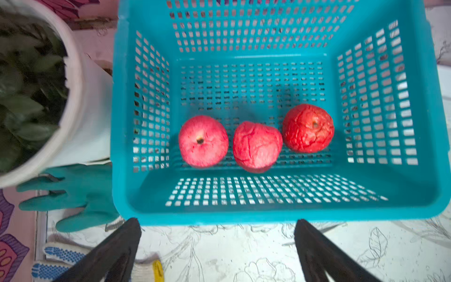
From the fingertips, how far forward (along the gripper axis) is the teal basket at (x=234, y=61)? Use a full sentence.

Ignoring sideways offset, the teal basket is ahead of the fingertips along the tool axis by 24.7 cm.

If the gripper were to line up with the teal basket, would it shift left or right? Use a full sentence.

Relative to the end effector, the teal basket falls on the right.

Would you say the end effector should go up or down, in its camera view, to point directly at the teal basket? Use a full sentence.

For the jaws to point directly at the teal basket, the camera frame direction is up.

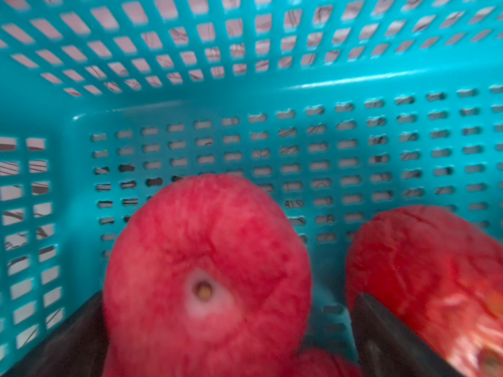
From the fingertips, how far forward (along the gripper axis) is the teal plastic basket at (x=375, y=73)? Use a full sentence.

Ignoring sideways offset, the teal plastic basket is ahead of the fingertips along the tool axis by 7.2 cm.

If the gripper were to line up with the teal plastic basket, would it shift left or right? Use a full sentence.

Relative to the end effector, the teal plastic basket falls on the right.

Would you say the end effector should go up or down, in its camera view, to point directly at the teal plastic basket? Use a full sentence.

For the jaws to point directly at the teal plastic basket, the camera frame direction is up.

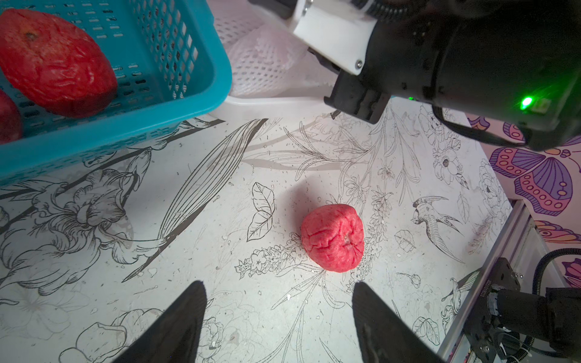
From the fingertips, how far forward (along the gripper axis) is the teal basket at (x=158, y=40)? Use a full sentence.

Ignoring sideways offset, the teal basket is ahead of the fingertips along the tool axis by 17.4 cm.

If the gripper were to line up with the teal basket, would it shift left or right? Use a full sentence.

Relative to the end effector, the teal basket falls on the left.

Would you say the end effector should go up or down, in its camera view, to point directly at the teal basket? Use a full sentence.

For the jaws to point directly at the teal basket, the camera frame direction is up.

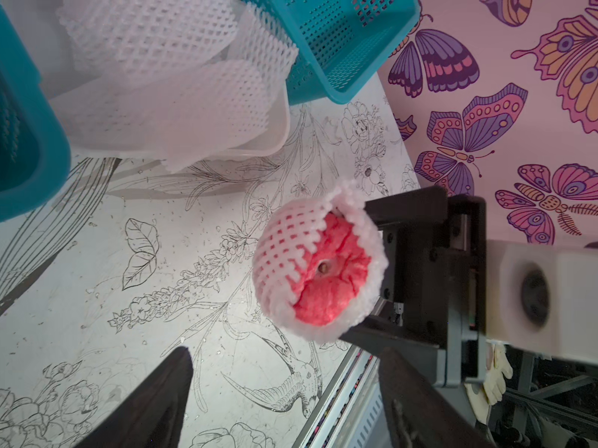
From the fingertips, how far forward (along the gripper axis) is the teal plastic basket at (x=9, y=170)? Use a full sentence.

Ignoring sideways offset, the teal plastic basket at (x=9, y=170) is ahead of the fingertips along the tool axis by 13.5 cm.

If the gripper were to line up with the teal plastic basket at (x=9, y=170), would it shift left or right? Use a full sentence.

Relative to the end effector, the teal plastic basket at (x=9, y=170) falls on the left.

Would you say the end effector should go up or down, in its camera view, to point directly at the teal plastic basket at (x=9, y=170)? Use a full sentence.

For the jaws to point directly at the teal plastic basket at (x=9, y=170), the camera frame direction is up.

